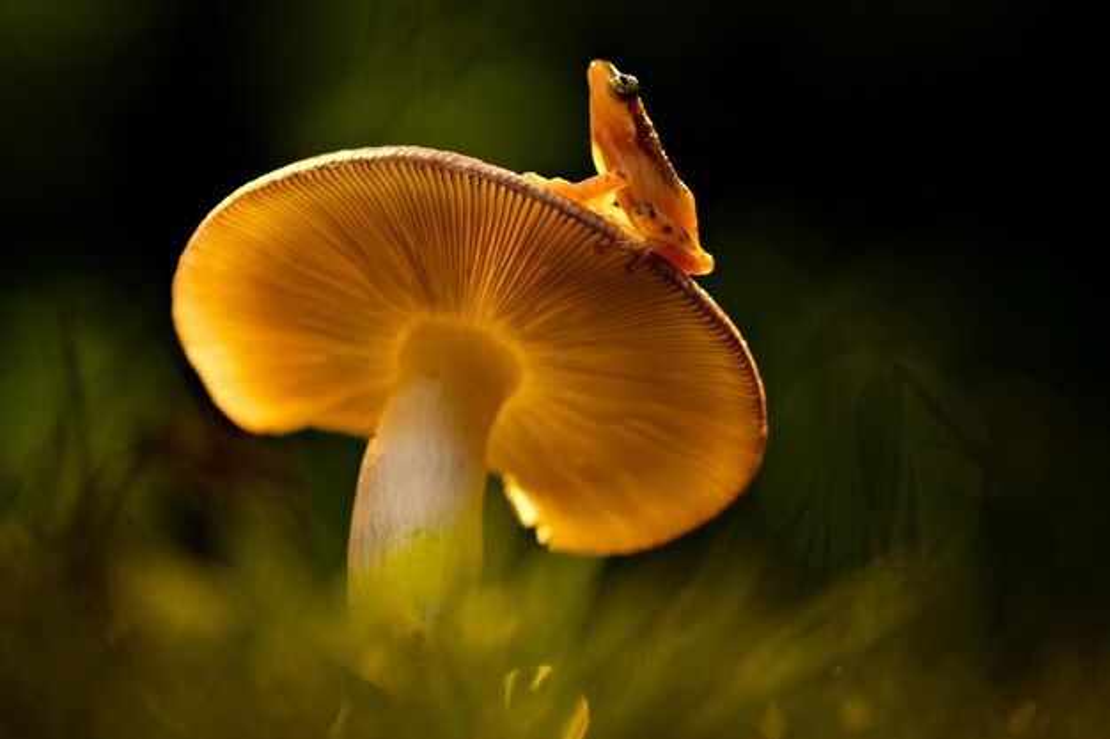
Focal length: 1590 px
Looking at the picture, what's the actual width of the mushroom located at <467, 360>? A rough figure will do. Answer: 8cm
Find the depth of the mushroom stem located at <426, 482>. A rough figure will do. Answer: 20cm
